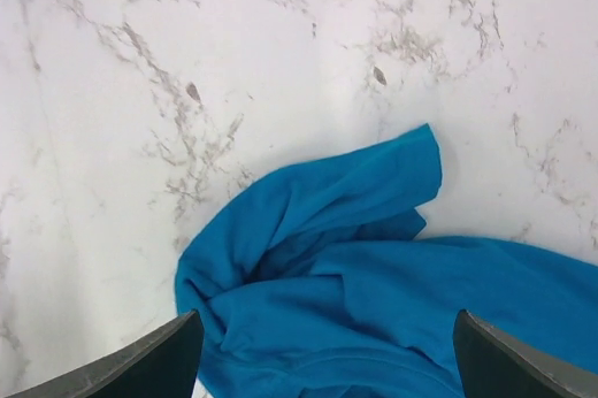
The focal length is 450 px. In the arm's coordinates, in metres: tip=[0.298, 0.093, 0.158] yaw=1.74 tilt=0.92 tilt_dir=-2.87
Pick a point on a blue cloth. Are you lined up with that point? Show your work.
Blue cloth: pixel (329, 310)
Spot straight below the gripper: (354, 306)
Error right in the picture ~ -0.015 m
Error up in the picture ~ -0.003 m
Picture right, in the arm's axes = (cos(yaw), sin(yaw)) = (cos(1.74), sin(1.74)) = (-0.168, 0.986)
Picture up, in the arm's axes = (-sin(yaw), cos(yaw)) = (-0.986, -0.168)
Move = error right * picture right + error up * picture up = -0.015 * (-0.168, 0.986) + (-0.003) * (-0.986, -0.168) = (0.005, -0.014) m
Goal = tip + move = (0.298, 0.093) + (0.005, -0.014) = (0.303, 0.079) m
Distance to move = sqrt(0.005**2 + (-0.014)**2) = 0.015 m
Lined up (within 0.02 m)? 0.015 < 0.02, so yes
